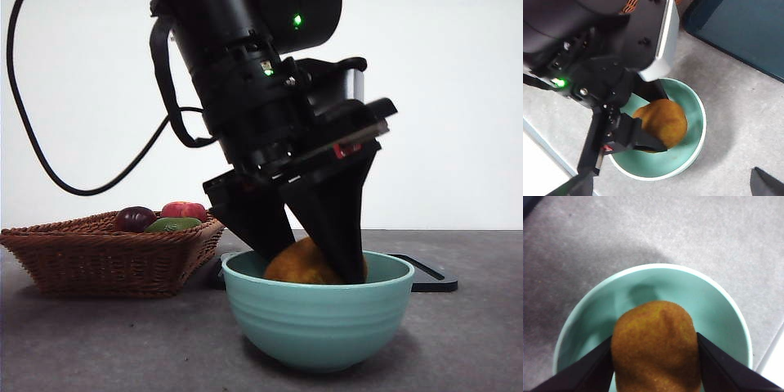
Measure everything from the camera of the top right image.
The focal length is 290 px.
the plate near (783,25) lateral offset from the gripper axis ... right 5.7 in
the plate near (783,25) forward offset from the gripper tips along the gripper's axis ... 11.5 in
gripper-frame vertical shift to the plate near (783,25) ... up 1.4 in
